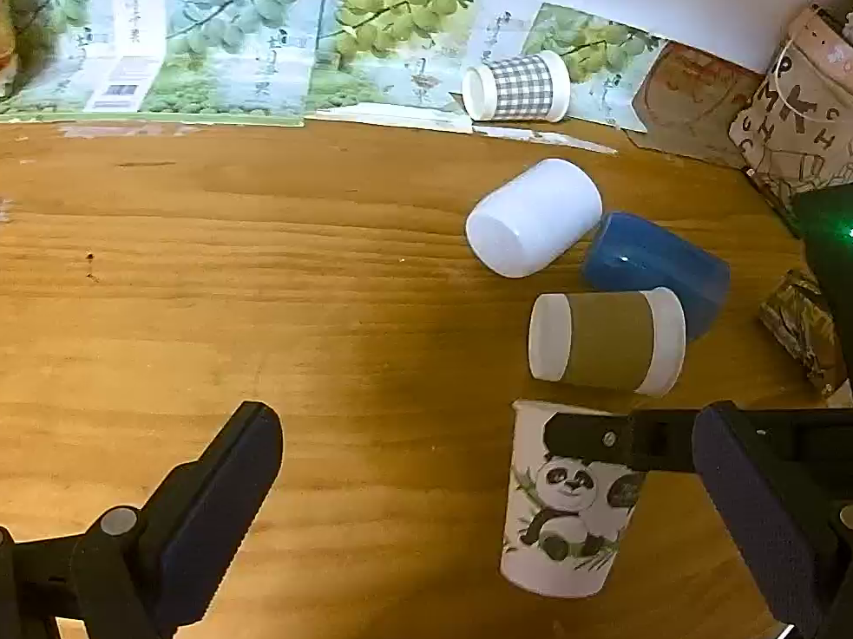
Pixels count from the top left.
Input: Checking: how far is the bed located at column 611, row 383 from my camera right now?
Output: I don't see the bed anywhere in the frame.
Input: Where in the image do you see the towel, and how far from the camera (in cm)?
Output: I don't see the towel anywhere in the frame.
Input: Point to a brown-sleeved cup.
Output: column 607, row 343
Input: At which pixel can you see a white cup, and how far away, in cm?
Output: column 534, row 218, 34.5 cm
